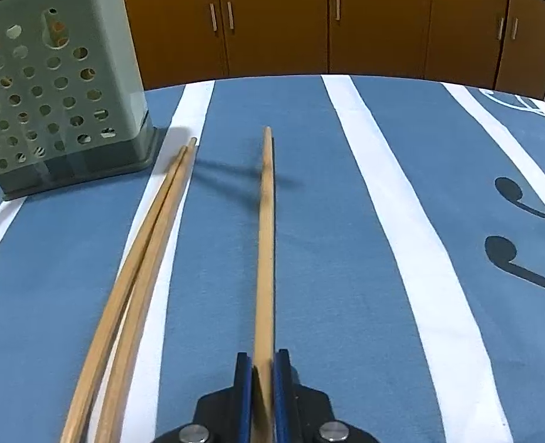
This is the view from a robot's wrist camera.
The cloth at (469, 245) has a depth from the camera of 6.6 in.
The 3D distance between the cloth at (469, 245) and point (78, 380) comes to 7.7 in.
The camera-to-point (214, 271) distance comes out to 6.4 in.
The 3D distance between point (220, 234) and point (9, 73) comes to 6.6 in.
